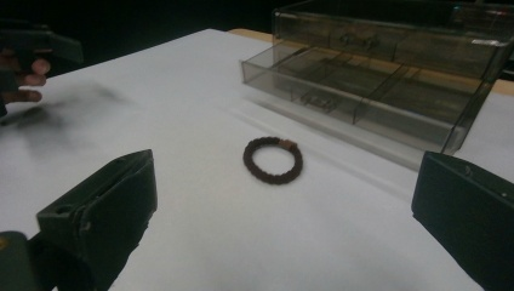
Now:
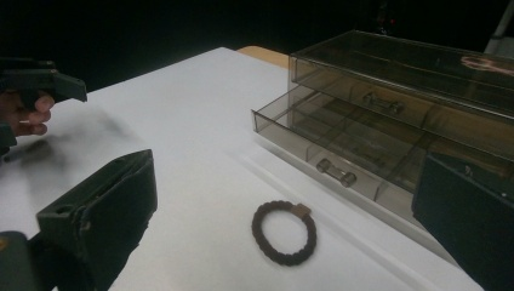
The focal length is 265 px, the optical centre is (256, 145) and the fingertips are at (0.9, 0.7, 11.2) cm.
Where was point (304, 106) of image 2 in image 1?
[291, 62]
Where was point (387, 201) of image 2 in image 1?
[366, 122]
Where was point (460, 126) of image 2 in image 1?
[427, 51]
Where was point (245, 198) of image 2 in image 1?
[236, 139]
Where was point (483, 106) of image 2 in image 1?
[446, 29]
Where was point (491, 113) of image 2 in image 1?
[453, 33]
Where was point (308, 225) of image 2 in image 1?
[294, 153]
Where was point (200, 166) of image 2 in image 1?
[193, 119]
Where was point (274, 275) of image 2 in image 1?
[264, 193]
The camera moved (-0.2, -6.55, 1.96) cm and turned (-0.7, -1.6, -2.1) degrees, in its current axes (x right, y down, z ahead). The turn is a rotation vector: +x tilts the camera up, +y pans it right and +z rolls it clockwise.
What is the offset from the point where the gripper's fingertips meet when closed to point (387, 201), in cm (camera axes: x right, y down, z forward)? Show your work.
Match in image 1: (366, 122)
Lens distortion: small
Without the rotation = (366, 122) rotated by (0.7, 1.6, 2.1) degrees = (376, 123)
Shift in y = 123 - 201 = -78 px
Pixels from centre = 123 - 145 = -22 px
Depth = (focal length * move down - pixels from centre * move ahead) / shift = (265 * (-6.55) - (-22) * 1.96) / (-78) = (-1735.75 - (-43.12)) / (-78) = -1692.63 / (-78) = 21.7 cm
Right of the camera ≈ 10.8 cm
Down from the camera ≈ 4.7 cm
Offset = (right, down, depth) - fingertips = (10.8, 4.7, 21.7) - (0.9, 0.7, 11.2) = (9.9, 4.0, 10.5) cm
Between the fingers? no
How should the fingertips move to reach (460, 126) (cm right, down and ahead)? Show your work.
Match in image 1: (427, 51)
Lens distortion: small
Without the rotation = (427, 51) rotated by (0.7, 1.6, 2.1) degrees = (442, 52)
Shift in y = 52 - 126 = -74 px
Pixels from centre = 52 - 145 = -93 px
Depth = (focal length * move down - pixels from centre * move ahead) / shift = (265 * (-6.55) - (-93) * 1.96) / (-74) = (-1735.75 - (-182.28)) / (-74) = -1553.47 / (-74) = 21.0 cm
Right of the camera ≈ 16.3 cm
Down from the camera ≈ -1.5 cm
Offset = (right, down, depth) - fingertips = (16.3, -1.5, 21.0) - (0.9, 0.7, 11.2) = (15.4, -2.2, 9.8) cm
Between the fingers? no
